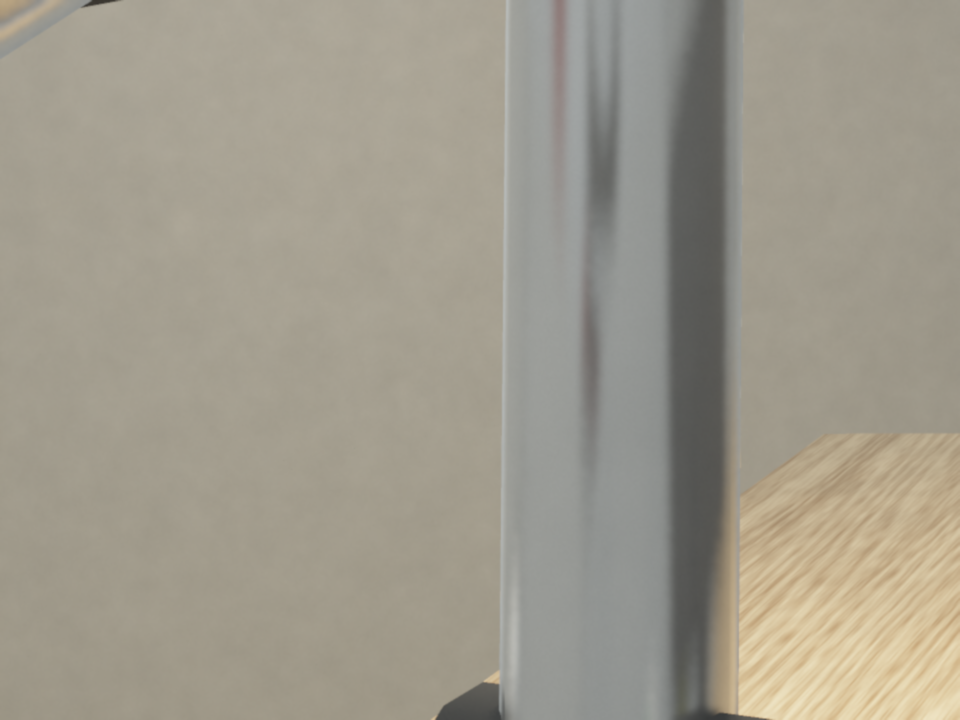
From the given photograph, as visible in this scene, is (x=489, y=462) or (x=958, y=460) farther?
(x=489, y=462)

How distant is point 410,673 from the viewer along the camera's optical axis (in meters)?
2.743

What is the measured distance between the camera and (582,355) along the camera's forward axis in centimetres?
50.4

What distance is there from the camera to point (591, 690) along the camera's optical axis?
1.644ft

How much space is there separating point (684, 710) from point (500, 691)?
0.197 feet

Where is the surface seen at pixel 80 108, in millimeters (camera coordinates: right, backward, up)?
(-561, -2543, 353)

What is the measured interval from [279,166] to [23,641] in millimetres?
789

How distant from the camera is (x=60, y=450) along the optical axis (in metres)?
2.613

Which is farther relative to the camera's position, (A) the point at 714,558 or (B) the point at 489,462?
(B) the point at 489,462

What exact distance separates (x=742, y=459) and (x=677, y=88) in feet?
7.545

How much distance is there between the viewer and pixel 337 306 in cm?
264.0

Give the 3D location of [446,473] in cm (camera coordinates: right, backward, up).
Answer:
(-5.0, -270.3, -16.9)

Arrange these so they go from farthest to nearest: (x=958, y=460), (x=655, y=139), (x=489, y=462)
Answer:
(x=489, y=462) → (x=958, y=460) → (x=655, y=139)

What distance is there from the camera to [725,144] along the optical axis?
517 mm

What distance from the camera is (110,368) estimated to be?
102.59 inches

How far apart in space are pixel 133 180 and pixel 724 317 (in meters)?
2.143

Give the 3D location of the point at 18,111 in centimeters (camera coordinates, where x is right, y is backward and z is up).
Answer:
(-64.5, -253.1, 34.8)

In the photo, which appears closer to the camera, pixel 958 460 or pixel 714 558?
pixel 714 558

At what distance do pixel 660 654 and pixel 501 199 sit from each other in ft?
7.128

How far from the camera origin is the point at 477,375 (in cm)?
268.7

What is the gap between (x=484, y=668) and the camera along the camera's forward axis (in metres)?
2.759

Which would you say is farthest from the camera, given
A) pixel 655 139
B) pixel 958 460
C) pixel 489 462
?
pixel 489 462

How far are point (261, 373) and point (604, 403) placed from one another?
85.26 inches
